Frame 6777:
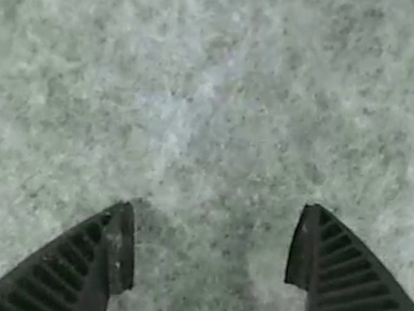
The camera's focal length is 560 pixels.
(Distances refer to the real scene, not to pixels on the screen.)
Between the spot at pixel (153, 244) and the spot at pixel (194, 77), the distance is 0.04 metres.
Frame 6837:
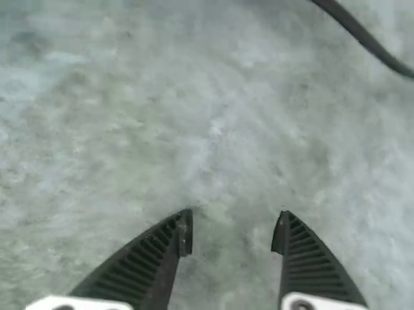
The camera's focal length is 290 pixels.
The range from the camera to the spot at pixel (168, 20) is 0.10 metres.
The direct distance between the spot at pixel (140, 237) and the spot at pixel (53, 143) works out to 0.05 metres.
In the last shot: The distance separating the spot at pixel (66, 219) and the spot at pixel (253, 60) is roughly 0.10 metres.
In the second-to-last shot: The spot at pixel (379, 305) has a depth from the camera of 0.10 metres.
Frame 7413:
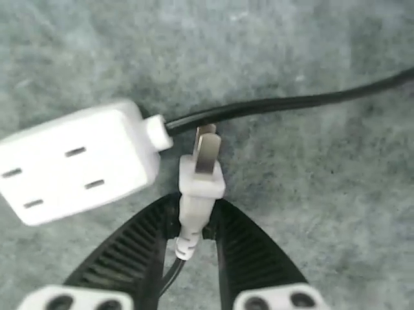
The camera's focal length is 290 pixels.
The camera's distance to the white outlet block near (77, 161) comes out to 0.09 metres.
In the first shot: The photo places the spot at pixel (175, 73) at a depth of 0.12 metres.
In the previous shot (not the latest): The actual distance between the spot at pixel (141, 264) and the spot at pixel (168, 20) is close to 0.08 metres.
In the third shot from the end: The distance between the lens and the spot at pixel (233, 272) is 0.14 metres.
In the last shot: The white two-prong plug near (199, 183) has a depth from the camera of 0.10 metres.
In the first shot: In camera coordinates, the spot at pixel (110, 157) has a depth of 0.12 metres.
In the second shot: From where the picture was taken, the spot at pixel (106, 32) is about 0.10 metres away.
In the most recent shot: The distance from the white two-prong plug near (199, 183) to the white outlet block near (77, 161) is 0.04 metres.
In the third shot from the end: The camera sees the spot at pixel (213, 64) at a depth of 0.12 metres.
